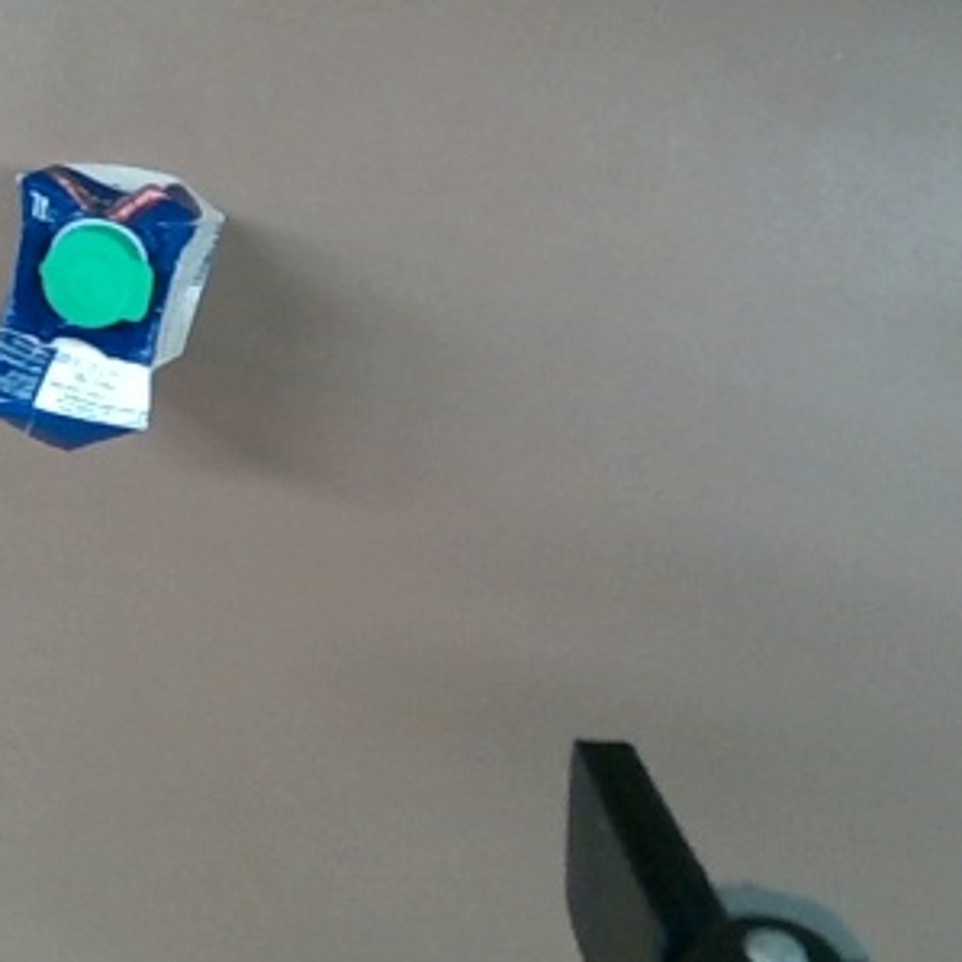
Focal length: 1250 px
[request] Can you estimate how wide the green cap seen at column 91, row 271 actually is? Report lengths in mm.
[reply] 36 mm
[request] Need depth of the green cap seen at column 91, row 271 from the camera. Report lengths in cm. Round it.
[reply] 39 cm
